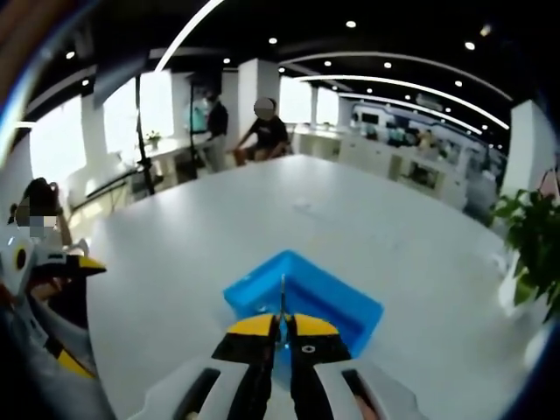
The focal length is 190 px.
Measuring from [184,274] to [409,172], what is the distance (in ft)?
14.417

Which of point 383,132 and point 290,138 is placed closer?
point 290,138

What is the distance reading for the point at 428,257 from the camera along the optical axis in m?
0.339

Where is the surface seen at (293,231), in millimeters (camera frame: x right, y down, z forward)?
(26, 18, 423)

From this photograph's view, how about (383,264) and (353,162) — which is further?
(353,162)

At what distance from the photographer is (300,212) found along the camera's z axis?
1.634 feet

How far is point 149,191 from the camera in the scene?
2.447 feet

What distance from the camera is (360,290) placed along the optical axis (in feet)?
0.919

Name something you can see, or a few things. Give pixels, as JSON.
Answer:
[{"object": "plant", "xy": [529, 231]}]

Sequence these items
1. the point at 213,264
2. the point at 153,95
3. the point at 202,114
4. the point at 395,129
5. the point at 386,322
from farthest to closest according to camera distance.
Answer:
1. the point at 395,129
2. the point at 153,95
3. the point at 202,114
4. the point at 213,264
5. the point at 386,322

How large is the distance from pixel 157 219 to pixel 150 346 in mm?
381

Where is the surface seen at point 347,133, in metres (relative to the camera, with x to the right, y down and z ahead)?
(1.719, -2.357, 4.231)

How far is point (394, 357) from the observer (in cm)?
17.0

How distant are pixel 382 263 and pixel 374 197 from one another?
35.5cm

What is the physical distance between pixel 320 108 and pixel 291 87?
1321 mm

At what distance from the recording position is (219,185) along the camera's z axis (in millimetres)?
656

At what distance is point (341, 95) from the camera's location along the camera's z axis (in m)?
4.804

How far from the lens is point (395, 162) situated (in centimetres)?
223.0
